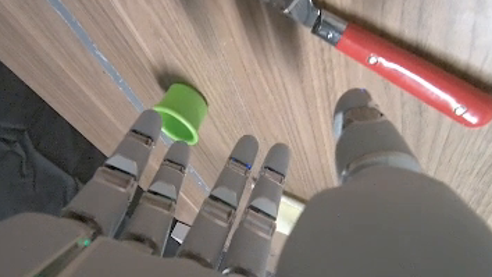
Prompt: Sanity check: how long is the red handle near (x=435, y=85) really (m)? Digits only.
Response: 0.088

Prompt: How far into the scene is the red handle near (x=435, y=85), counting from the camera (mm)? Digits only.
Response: 162

